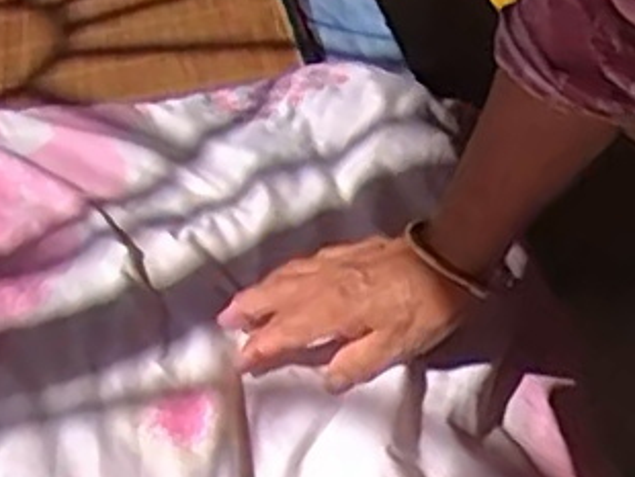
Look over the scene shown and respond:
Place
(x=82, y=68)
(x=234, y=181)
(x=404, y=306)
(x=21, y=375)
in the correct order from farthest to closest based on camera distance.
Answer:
(x=82, y=68) > (x=234, y=181) > (x=21, y=375) > (x=404, y=306)

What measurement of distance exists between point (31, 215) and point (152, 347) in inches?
6.22

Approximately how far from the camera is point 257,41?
0.994 m

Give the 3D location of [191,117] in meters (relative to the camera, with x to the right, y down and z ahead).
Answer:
(-0.096, -0.092, 0.880)

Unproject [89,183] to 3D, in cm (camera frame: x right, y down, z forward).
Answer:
(-16.3, -3.9, 82.5)

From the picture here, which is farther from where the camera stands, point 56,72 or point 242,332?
point 56,72

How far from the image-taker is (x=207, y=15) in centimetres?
102.8

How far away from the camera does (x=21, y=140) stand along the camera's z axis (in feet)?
2.841

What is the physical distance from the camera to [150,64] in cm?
97.0

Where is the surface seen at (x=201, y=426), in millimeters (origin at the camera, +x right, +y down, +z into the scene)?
(-64, 104, 646)

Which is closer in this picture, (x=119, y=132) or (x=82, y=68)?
(x=119, y=132)

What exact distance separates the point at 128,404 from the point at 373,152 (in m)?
0.250

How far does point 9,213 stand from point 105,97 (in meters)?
0.157

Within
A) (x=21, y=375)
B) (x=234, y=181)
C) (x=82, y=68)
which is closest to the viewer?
(x=21, y=375)

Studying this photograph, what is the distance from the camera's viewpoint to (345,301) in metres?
0.627

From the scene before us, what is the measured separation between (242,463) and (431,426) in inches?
4.01

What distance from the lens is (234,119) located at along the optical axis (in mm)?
864

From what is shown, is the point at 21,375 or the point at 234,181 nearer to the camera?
the point at 21,375

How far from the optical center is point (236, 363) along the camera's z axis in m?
0.675

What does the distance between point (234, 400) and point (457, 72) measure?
116.9cm

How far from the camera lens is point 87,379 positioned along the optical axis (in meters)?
0.686

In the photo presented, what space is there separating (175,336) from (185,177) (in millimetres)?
153

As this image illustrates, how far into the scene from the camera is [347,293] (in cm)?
62.8
